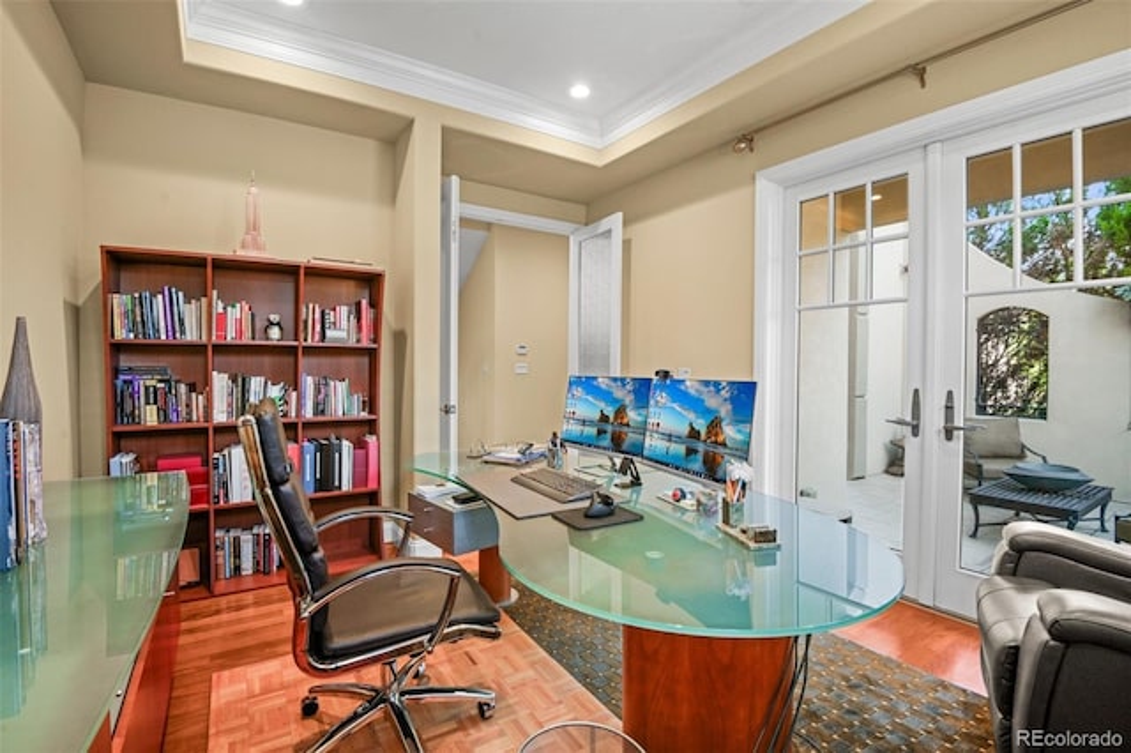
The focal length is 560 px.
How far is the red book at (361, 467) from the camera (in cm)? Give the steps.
Opposite edges: (360, 446), (360, 488)
Actual span ≈ 25.5 cm
Apparent span = 488 - 446 = 42 px
Distance = focal length · actual span / apparent span = 560 · 25.5 / 42 = 340.0 cm
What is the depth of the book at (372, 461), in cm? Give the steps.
Opposite edges: (370, 434), (374, 488)
Actual span ≈ 32.6 cm
Apparent span = √((374 - 370)² + (488 - 434)²) = 54 px
Distance = focal length · actual span / apparent span = 560 · 32.6 / 54 = 338.1 cm
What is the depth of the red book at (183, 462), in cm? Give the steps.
Opposite edges: (156, 463), (202, 461)
Actual span ≈ 24.3 cm
Apparent span = √((202 - 156)² + (463 - 461)²) = 46 px
Distance = focal length · actual span / apparent span = 560 · 24.3 / 46 = 295.8 cm
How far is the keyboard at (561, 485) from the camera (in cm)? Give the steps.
Opposite edges: (519, 473), (592, 496)
Actual span ≈ 28.0 cm
Apparent span = √((592 - 519)² + (496 - 473)²) = 77 px
Distance = focal length · actual span / apparent span = 560 · 28.0 / 77 = 203.6 cm
